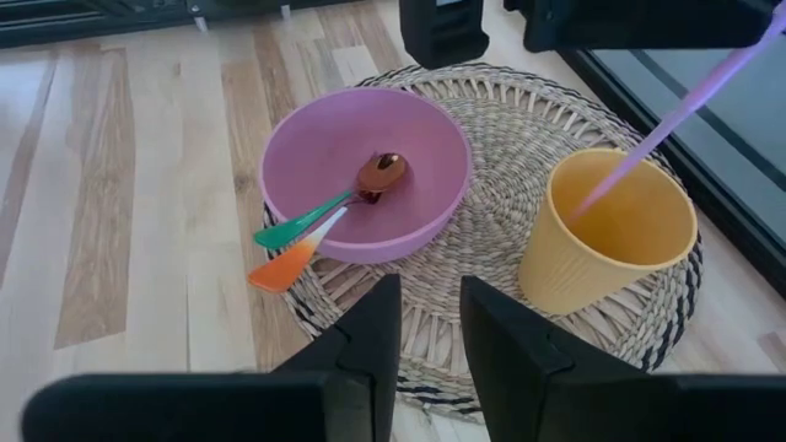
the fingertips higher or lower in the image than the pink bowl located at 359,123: lower
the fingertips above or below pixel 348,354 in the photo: above
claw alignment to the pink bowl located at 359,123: left: 0.04 meters, then up: 0.01 meters
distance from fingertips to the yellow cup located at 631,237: 0.20 meters
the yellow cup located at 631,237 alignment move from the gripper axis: right: 0.14 meters, then down: 0.04 meters
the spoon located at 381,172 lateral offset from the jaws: left: 0.02 meters
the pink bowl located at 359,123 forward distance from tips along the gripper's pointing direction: 0.25 meters
